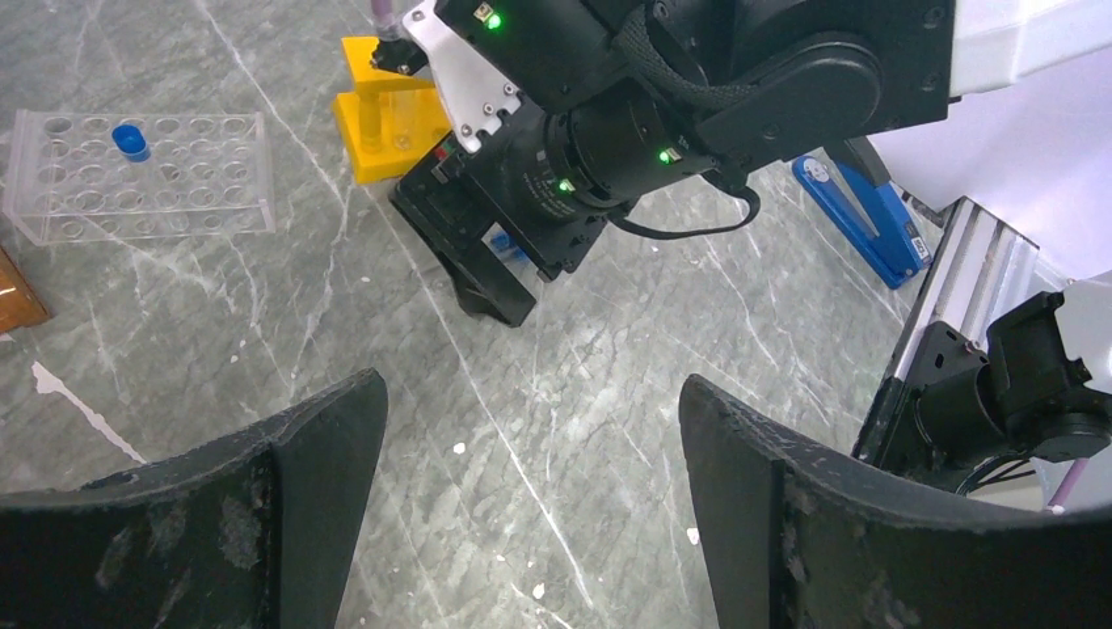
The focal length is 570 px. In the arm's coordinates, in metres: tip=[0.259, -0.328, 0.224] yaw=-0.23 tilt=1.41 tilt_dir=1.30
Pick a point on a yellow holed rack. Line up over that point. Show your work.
Yellow holed rack: at (391, 121)
Spot straight below the gripper: (453, 521)
Offset right in the picture ≈ -0.073 m
Offset up in the picture ≈ 0.257 m
Picture right, in the arm's axes = (cos(yaw), sin(yaw)) = (cos(-0.23), sin(-0.23)) = (0.974, -0.228)
Picture up, in the arm's axes = (-sin(yaw), cos(yaw)) = (0.228, 0.974)
Move = offset right × picture right + offset up × picture up = -0.073 × (0.974, -0.228) + 0.257 × (0.228, 0.974) = (-0.013, 0.267) m
Goal = tip + move = (0.259, -0.328) + (-0.013, 0.267) = (0.246, -0.061) m
Distance to move = √((-0.013)² + 0.267²) = 0.267 m
Lined up before moving (within 0.02 m)? 0.267 ≥ 0.02, so no
